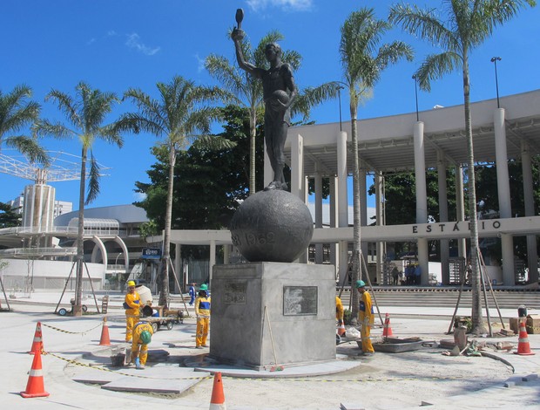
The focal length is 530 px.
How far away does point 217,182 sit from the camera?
41.2 meters

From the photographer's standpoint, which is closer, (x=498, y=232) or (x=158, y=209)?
(x=498, y=232)

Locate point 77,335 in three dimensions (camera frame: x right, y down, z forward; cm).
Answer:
(-558, 379, 1528)

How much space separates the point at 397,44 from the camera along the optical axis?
19641 mm

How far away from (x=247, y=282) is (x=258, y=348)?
115 cm

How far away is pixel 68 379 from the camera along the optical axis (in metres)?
8.62

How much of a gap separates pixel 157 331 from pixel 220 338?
25.9 ft

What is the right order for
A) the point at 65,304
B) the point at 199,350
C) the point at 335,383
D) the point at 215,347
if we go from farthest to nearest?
1. the point at 65,304
2. the point at 199,350
3. the point at 215,347
4. the point at 335,383

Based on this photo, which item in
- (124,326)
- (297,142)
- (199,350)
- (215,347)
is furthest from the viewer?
(297,142)

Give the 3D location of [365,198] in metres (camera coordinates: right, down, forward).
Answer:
(7.58, -0.52, 41.78)

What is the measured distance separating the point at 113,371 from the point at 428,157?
1399 inches

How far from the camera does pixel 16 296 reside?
3875 centimetres

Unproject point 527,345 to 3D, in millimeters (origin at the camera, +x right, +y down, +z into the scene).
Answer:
(5521, 2998, 11273)

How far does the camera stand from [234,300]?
9.48 m

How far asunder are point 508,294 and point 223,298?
22249 mm

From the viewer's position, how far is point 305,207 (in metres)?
9.91

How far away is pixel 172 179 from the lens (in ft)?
78.4

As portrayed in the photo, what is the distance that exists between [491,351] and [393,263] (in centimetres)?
3177

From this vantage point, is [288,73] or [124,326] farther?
[124,326]

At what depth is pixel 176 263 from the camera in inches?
1661

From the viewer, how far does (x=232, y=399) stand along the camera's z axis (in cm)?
718

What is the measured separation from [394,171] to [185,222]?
18175mm

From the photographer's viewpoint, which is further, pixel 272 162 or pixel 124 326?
pixel 124 326
